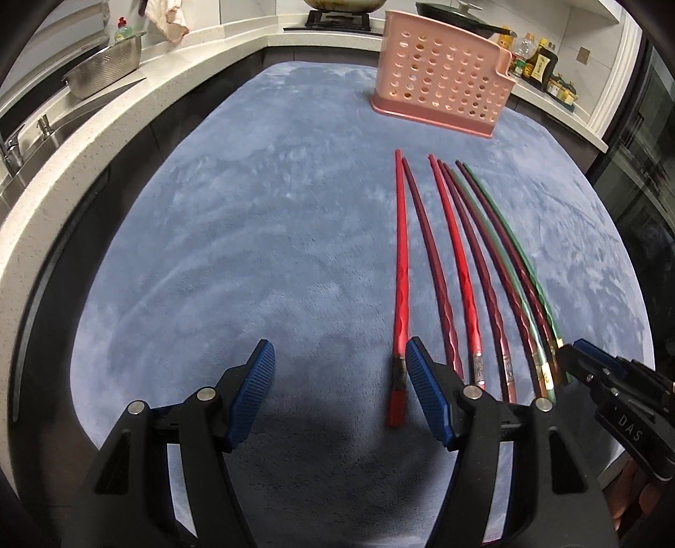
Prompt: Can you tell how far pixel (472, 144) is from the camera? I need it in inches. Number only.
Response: 10.9

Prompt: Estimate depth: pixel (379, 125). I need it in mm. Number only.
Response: 268

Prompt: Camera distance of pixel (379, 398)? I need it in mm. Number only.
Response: 127

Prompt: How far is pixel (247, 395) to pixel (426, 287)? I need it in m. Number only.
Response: 0.127

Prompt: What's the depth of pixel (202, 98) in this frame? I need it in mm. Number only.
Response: 337

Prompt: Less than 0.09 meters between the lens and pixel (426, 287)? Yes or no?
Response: No

